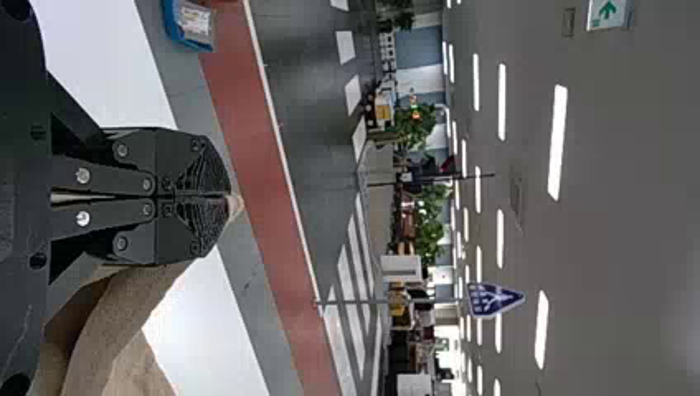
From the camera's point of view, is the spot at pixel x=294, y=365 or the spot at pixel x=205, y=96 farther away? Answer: The spot at pixel x=294, y=365.
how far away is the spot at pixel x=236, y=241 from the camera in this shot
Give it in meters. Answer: 2.30 meters.
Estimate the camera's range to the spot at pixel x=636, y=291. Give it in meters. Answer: 2.67 meters.
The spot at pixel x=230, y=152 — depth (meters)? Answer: 2.35 meters.
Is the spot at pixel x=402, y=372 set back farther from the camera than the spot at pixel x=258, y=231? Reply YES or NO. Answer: YES.
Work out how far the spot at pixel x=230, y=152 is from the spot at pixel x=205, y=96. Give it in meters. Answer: 0.39 meters.
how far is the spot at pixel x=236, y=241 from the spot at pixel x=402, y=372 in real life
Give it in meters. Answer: 7.87 meters.
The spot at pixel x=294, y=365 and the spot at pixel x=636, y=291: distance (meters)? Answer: 2.76 meters.
